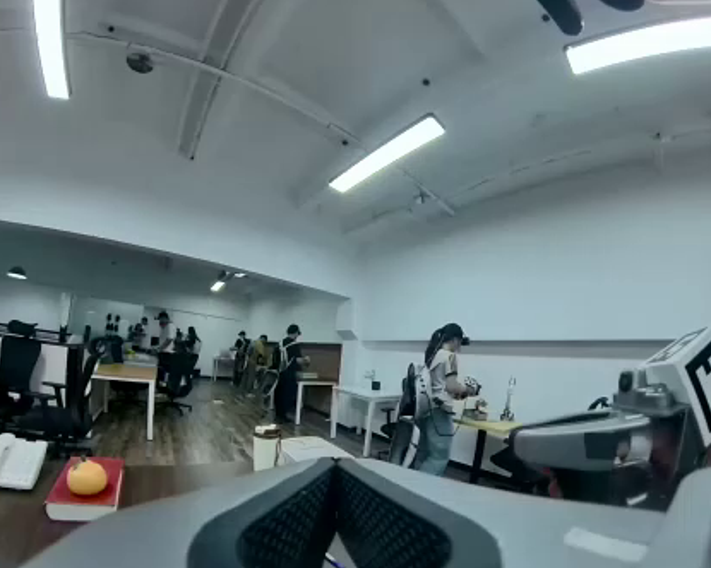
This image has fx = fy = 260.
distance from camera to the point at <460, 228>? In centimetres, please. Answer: 320.7 centimetres
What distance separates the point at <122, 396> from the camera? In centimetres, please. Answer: 269.6 centimetres
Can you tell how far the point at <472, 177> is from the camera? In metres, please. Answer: 2.813 metres
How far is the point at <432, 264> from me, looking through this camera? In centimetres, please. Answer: 334.3 centimetres
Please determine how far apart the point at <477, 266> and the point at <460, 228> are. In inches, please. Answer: 22.7 inches
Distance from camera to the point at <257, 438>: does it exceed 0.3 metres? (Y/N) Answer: Y
